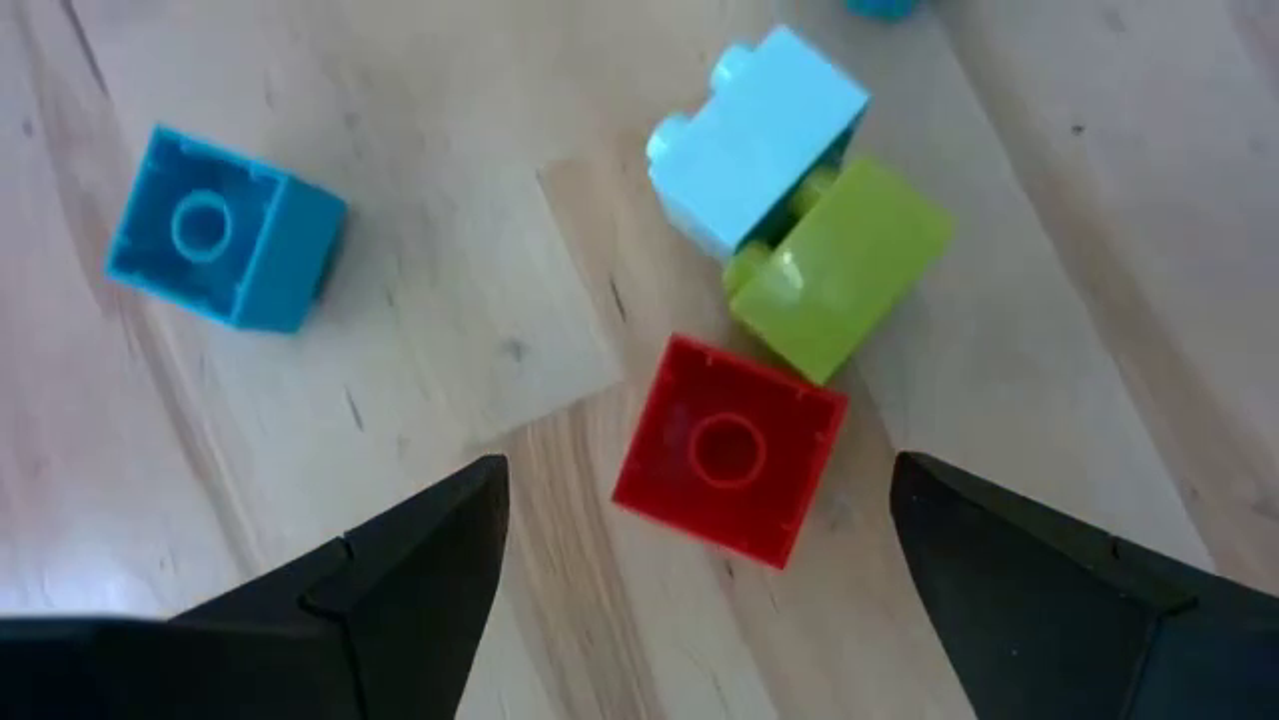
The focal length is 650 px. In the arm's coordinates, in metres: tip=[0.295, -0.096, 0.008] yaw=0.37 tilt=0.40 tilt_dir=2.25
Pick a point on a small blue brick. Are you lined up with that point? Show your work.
Small blue brick: pixel (224, 243)
Spot straight below the gripper: (705, 476)
Offset right in the picture ≈ -0.093 m
Offset up in the picture ≈ 0.044 m
Picture right, in the arm's axes = (cos(yaw), sin(yaw)) = (cos(0.37), sin(0.37)) = (0.932, 0.362)
Picture up, in the arm's axes = (-sin(yaw), cos(yaw)) = (-0.362, 0.932)
Move = offset right * picture right + offset up * picture up = -0.093 * (0.932, 0.362) + 0.044 * (-0.362, 0.932) = (-0.103, 0.007) m
Goal = tip + move = (0.295, -0.096) + (-0.103, 0.007) = (0.192, -0.089) m
Length of the move = sqrt((-0.103)^2 + 0.007^2) = 0.103 m
Lined up (within 0.02 m)? 0.103 >= 0.02, so no
